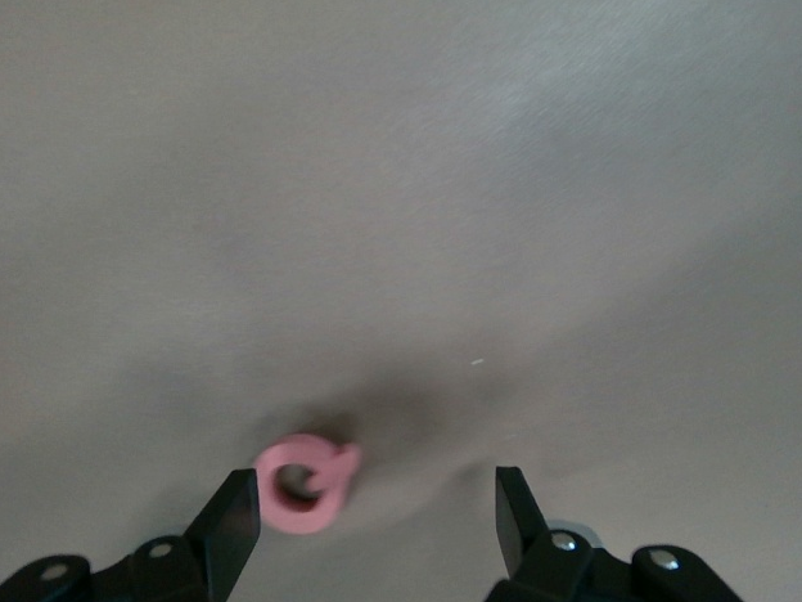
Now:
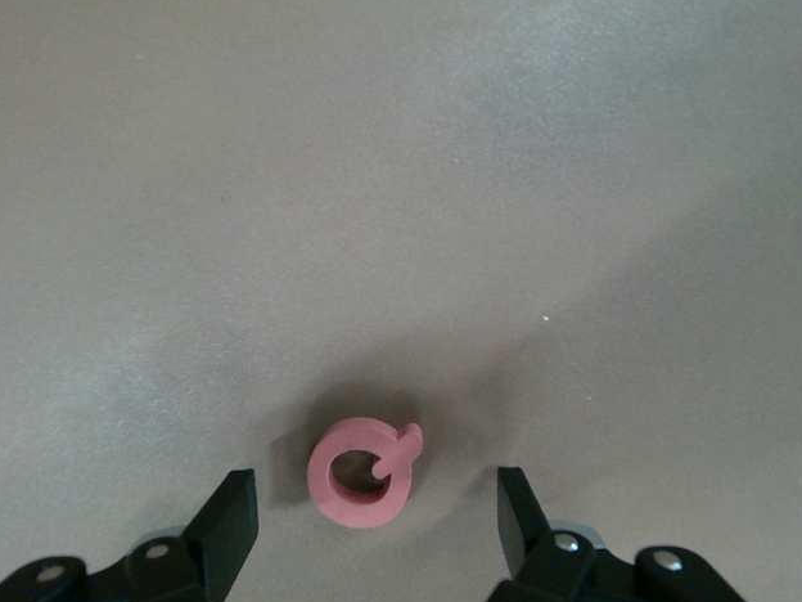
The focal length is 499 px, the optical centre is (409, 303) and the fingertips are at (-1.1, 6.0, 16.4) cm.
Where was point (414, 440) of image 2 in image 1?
[349, 459]
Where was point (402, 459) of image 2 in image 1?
[337, 475]
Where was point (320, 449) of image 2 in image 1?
[264, 460]
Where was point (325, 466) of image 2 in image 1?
[267, 476]
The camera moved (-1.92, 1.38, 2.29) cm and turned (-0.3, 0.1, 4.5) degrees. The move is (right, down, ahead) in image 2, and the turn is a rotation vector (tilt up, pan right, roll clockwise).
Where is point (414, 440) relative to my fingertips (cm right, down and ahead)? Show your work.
Same point in image 1: (349, 459)
Lens distortion: small
With the camera's turn undone = (349, 459) rotated by (0.3, -0.1, -4.5) degrees = (361, 460)
Disparity in x = 361 − 414 = -53 px
Pixels from centre = 361 − 409 = -48 px
Depth = (focal length × move right − pixels from centre × move ahead) ÷ disparity = (499 × (-1.92) − (-48) × 2.29) ÷ (-53) = (-958.08 − (-109.92)) ÷ (-53) = -848.16 ÷ (-53) = 16.0 cm
Right of the camera = (x − centre x) × depth ÷ focal length = (414 − 409) × 16.0 ÷ 499 = 0.2 cm
Down from the camera = (y − centre y) × depth ÷ focal length = (440 − 303) × 16.0 ÷ 499 = 4.4 cm
From the fingertips = (right, down, depth) − fingertips = (0.2, 4.4, 16.0) − (-1.1, 6.0, 16.4) = (1.3, -1.6, -0.4) cm
Would closing now pinch that exact spot? maybe
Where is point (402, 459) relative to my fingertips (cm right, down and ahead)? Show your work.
Same point in image 1: (337, 475)
Lens distortion: small
With the camera's turn undone = (337, 475) rotated by (0.3, -0.1, -4.5) degrees = (350, 477)
Disparity in x = 350 − 402 = -52 px
Pixels from centre = 350 − 409 = -59 px
Depth = (focal length × move right − pixels from centre × move ahead) ÷ disparity = (499 × (-1.92) − (-59) × 2.29) ÷ (-52) = (-958.08 − (-135.11)) ÷ (-52) = -822.97 ÷ (-52) = 15.8 cm
Right of the camera = (x − centre x) × depth ÷ focal length = (402 − 409) × 15.8 ÷ 499 = -0.2 cm
Down from the camera = (y − centre y) × depth ÷ focal length = (459 − 303) × 15.8 ÷ 499 = 4.9 cm
From the fingertips = (right, down, depth) − fingertips = (-0.2, 4.9, 15.8) − (-1.1, 6.0, 16.4) = (0.9, -1.1, -0.6) cm
Would closing now pinch that exact spot? maybe
